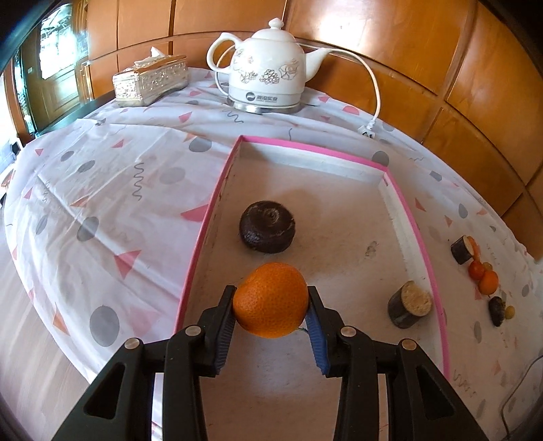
**i need the depth for the spot at pixel (x=404, y=121)**
35.1 centimeters

**The spot at pixel (x=158, y=273) or the spot at pixel (x=301, y=380): which one is farther away from the camera?**
the spot at pixel (x=158, y=273)

**If you measured from the camera, how much farther would the spot at pixel (x=184, y=259) be than the spot at pixel (x=279, y=364)?**
3.6 centimeters

**quick q: the spot at pixel (x=210, y=375) under 2.8 centimeters from the cam? Reply YES or NO.**
NO

